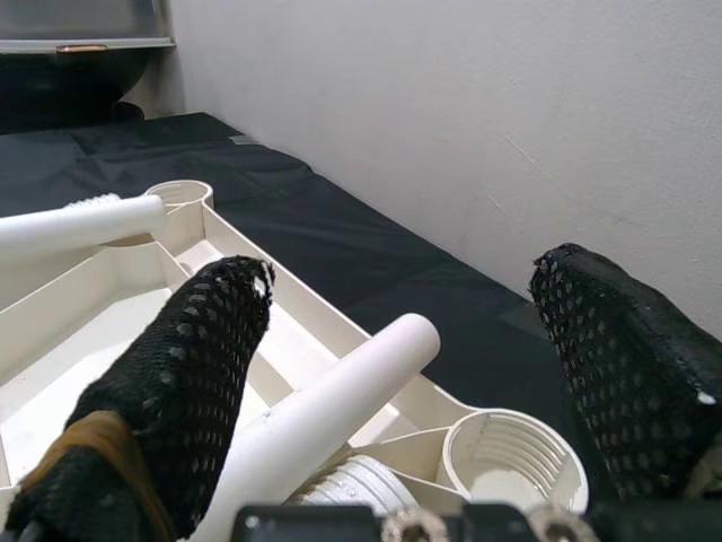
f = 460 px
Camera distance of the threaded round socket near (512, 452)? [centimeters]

The threaded round socket near (512, 452) sits about 20.1 cm away.

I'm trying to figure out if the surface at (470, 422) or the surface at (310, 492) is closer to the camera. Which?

It looks like the surface at (310, 492) is nearer.

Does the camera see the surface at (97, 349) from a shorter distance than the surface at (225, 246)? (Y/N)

Y

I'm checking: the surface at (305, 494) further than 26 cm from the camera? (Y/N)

N

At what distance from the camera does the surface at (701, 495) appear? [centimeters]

5.8 cm, roughly.

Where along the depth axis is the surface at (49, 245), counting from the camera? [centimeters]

28.1 cm from the camera.

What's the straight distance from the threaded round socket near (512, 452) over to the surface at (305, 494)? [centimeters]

About 9.7 cm apart.

